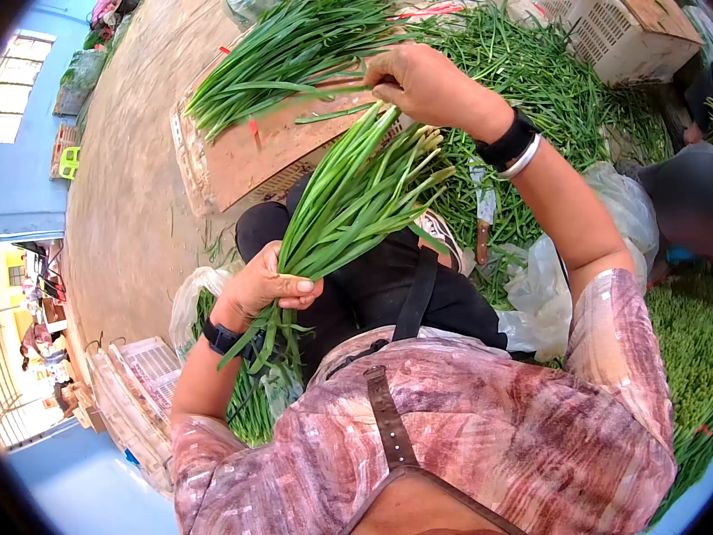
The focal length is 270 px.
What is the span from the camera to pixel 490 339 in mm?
345

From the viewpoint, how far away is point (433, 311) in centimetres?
36.2

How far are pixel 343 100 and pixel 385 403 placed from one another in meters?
0.429

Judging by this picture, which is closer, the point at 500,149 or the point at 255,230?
the point at 500,149

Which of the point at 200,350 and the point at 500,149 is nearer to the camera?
the point at 500,149

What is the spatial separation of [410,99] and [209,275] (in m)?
0.626

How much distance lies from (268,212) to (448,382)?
1.168 feet

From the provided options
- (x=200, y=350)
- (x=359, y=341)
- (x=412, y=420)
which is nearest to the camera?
(x=412, y=420)

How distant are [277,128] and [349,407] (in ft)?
1.451

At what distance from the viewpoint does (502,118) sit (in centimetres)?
16.6

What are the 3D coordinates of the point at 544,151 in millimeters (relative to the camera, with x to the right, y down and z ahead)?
(155, -94, 171)

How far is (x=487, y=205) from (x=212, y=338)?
65.9 centimetres

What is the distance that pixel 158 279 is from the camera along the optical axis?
3.607 feet

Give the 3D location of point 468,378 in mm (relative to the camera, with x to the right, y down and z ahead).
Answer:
(90, 92, 198)

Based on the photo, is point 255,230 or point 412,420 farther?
point 255,230

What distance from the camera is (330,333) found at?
0.490 metres

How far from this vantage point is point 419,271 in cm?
38.4

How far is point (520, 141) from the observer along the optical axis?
0.566 feet

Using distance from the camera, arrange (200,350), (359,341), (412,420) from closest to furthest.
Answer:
(412,420)
(200,350)
(359,341)

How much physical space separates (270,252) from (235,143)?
0.315 metres

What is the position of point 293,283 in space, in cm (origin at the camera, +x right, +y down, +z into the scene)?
(-6.2, 1.7, 26.8)

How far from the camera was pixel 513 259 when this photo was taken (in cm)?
66.5

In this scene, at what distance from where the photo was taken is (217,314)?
28.5cm
